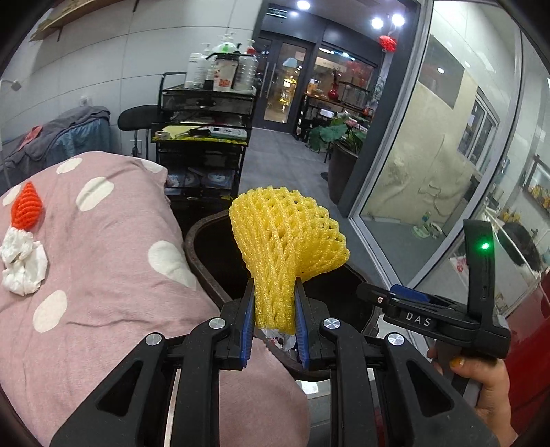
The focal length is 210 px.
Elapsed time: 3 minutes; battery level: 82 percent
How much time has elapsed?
3 minutes
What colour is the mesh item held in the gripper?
Yellow
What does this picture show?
A gripper holds a bunched yellow mesh item over a dark tub beside a pink surface with pale dots, with a black shelf cart and a glass door behind.
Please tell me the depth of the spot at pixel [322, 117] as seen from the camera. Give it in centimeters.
~333 cm.
